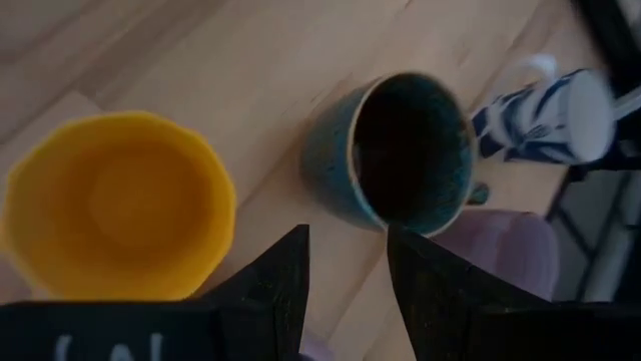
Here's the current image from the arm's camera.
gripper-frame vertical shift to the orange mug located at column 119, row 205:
down 3.2 cm
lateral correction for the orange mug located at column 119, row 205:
left
